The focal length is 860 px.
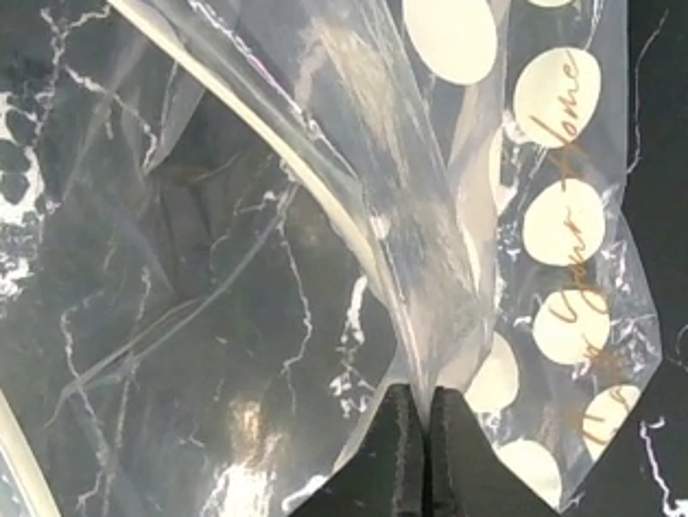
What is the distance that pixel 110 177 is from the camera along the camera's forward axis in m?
0.306

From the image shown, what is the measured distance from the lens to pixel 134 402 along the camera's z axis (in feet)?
1.024

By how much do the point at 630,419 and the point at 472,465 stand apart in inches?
10.33

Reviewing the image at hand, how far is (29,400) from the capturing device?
0.305 metres

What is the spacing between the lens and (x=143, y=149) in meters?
0.306

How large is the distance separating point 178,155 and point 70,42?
0.050 metres

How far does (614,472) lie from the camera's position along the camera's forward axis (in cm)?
34.4

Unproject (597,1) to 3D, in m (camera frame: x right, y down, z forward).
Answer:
(0.096, -0.097, 0.319)

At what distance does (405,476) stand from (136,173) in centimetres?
22.7

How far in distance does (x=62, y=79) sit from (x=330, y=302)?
0.392 ft

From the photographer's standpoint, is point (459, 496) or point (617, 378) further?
point (617, 378)

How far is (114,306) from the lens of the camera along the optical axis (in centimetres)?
30.9

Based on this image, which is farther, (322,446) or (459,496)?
(322,446)

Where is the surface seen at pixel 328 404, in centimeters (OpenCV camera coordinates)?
(-0.5, 5.6, 32.5)

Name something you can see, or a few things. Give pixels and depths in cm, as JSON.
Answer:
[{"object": "dotted zip-top bag", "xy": [167, 201], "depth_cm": 30.9}]

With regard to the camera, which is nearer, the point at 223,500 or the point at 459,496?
the point at 459,496

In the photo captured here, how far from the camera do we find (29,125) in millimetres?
303

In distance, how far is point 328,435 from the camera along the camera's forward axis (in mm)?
326
